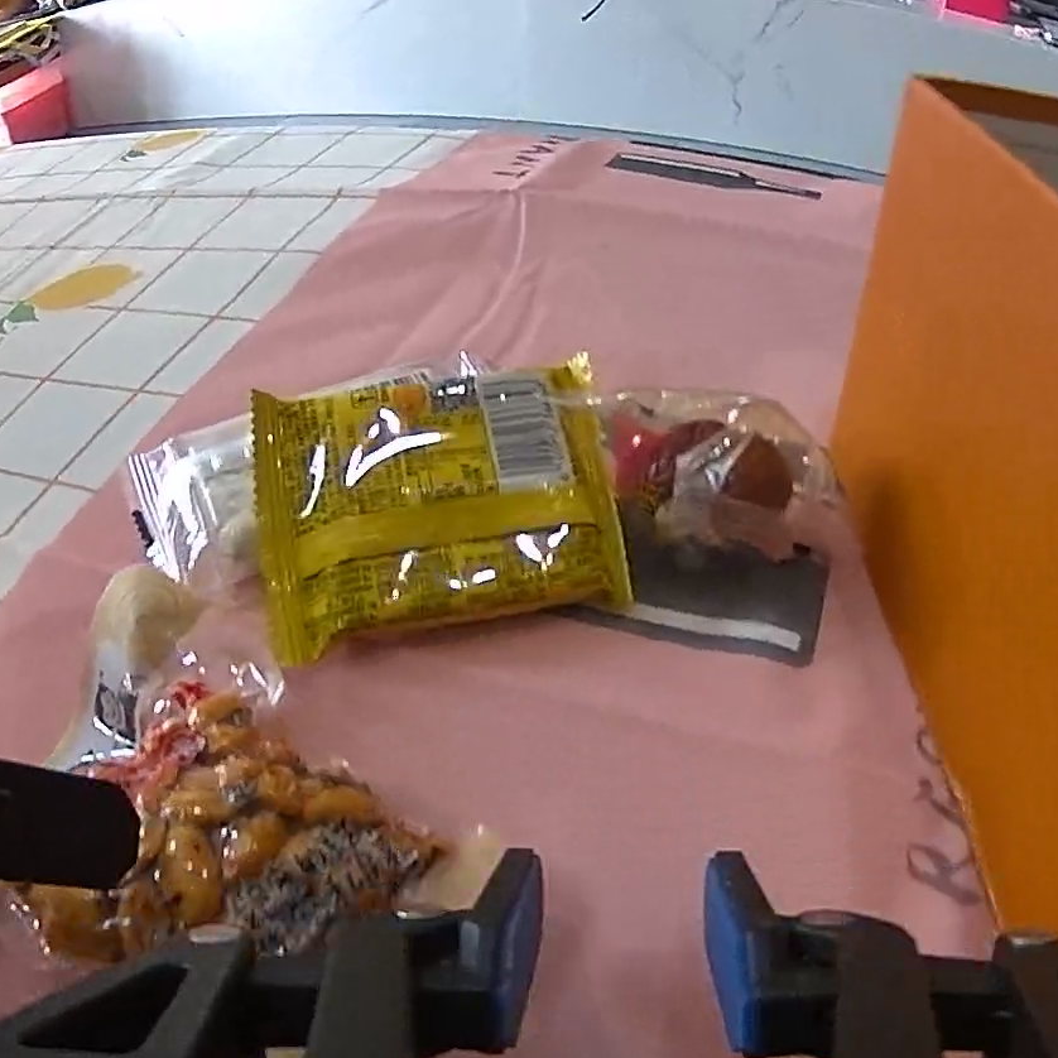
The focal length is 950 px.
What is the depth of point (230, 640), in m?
0.215
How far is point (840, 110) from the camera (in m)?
1.374
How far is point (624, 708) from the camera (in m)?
0.208
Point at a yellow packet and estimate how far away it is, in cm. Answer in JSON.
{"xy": [441, 501], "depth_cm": 21.5}
